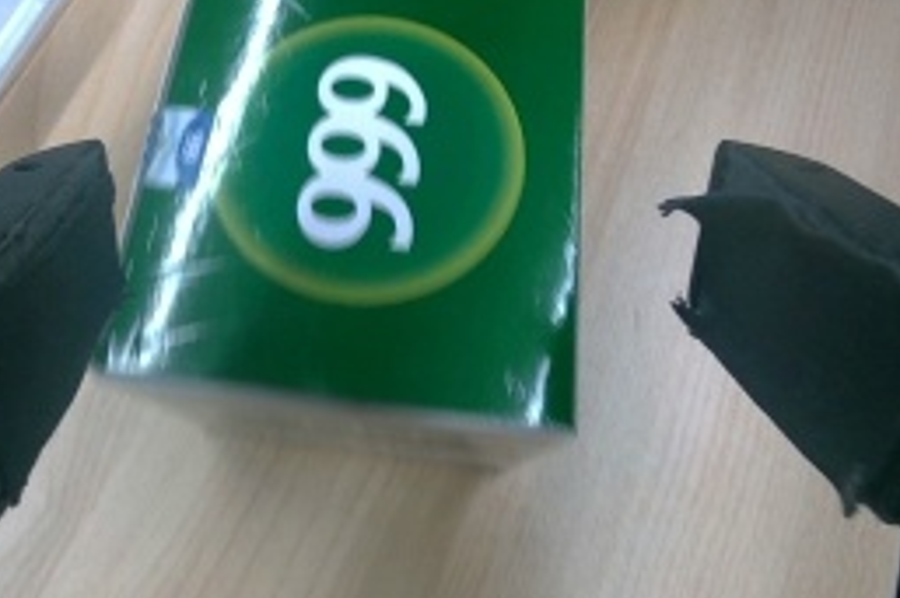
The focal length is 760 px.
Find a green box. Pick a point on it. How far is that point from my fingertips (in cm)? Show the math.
Where the fingertips would meet: at (418, 253), depth ≈ 11.4 cm
Green box: at (351, 253), depth ≈ 12.4 cm
Ahead = object depth − fingertip depth = 12.4 − 11.4 = 1.0 cm
Right of the fingertips ≈ -1.0 cm
Down from the fingertips ≈ 0.1 cm
Distance = √(ahead² + right² + down²) = √(1.0² + (-1.0)² + 0.1²) = 1.4 cm
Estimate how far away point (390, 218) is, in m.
0.13
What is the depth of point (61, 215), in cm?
8.5
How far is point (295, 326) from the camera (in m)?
0.12
